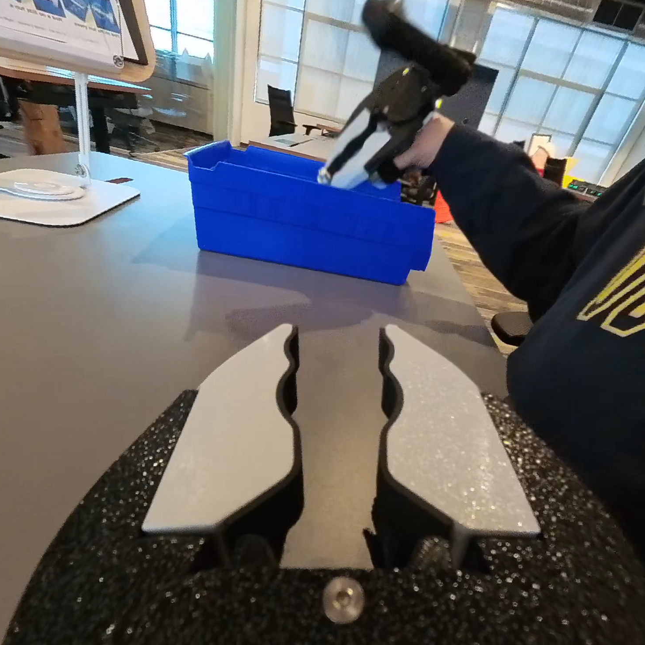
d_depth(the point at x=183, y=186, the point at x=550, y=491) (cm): 65.8
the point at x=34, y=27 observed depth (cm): 43.3
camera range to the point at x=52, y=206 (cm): 47.1
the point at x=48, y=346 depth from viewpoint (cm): 24.9
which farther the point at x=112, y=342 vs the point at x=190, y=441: point at x=112, y=342
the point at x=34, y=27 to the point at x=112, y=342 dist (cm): 40.6
